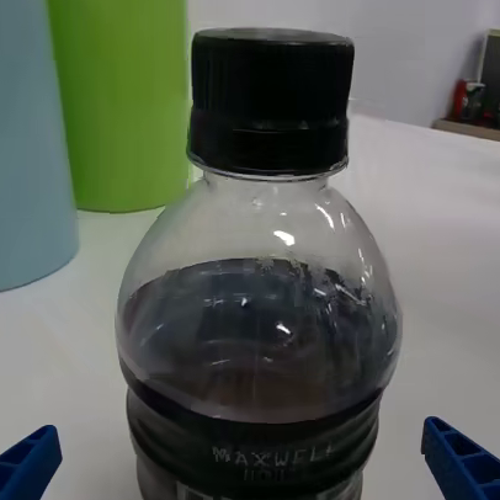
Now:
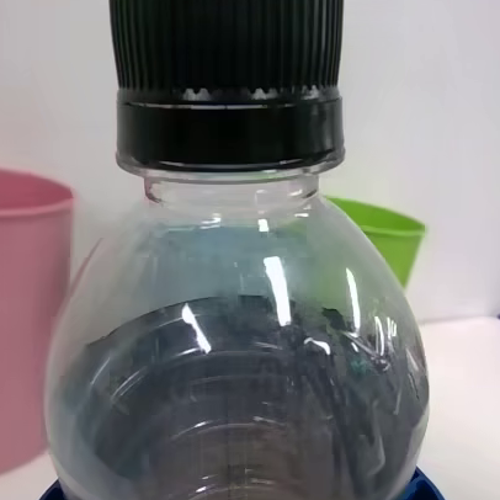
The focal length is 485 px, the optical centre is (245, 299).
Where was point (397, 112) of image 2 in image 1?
out of view
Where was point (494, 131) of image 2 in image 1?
out of view
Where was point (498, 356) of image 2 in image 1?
hidden
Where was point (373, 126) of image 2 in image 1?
out of view
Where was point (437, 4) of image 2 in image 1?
out of view
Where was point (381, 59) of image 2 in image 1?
out of view
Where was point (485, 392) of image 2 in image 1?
hidden
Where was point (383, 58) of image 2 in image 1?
out of view
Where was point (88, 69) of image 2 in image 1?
out of view
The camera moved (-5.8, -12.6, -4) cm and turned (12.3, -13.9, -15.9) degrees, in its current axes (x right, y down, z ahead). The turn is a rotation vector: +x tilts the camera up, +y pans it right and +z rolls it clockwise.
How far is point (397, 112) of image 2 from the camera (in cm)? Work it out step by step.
Same point in image 1: out of view, so can't triangulate
Depth by eye: about 61.5 cm
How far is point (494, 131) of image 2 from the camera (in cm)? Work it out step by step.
Same point in image 1: out of view, so can't triangulate
Depth by eye: about 71.5 cm
